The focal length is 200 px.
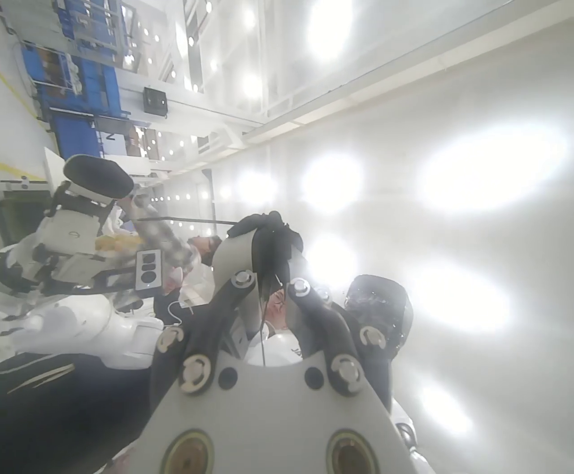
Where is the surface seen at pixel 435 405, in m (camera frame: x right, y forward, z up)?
(4.054, 5.075, -4.303)

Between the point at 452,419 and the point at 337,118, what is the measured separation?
8688mm

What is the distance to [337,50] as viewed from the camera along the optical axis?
583.1 cm

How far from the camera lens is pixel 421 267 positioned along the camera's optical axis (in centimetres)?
507.5

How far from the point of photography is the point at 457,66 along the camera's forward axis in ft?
14.313

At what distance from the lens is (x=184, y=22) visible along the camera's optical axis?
6.170 meters

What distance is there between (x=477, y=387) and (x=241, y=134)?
1057.5 centimetres

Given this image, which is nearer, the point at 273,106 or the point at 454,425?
the point at 454,425

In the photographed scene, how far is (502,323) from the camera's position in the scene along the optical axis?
414.7 centimetres

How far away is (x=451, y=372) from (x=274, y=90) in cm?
1050.6

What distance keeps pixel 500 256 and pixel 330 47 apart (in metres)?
6.985

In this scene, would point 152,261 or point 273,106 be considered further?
point 273,106

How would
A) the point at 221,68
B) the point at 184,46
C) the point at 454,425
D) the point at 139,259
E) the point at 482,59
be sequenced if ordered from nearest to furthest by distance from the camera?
the point at 139,259 < the point at 482,59 < the point at 454,425 < the point at 184,46 < the point at 221,68

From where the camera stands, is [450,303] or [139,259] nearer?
[139,259]

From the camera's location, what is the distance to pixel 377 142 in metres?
5.622

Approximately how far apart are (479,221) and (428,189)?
1221 millimetres

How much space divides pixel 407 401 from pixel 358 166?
6.770m

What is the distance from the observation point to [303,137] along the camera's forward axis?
24.382ft

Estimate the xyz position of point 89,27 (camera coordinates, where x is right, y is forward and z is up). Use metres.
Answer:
(-3.545, 3.790, 3.952)

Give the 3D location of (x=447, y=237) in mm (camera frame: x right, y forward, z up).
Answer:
(4011, 4681, -50)

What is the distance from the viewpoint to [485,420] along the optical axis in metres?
4.433

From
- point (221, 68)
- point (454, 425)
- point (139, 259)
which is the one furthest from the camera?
point (221, 68)

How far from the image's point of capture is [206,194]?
38.255ft
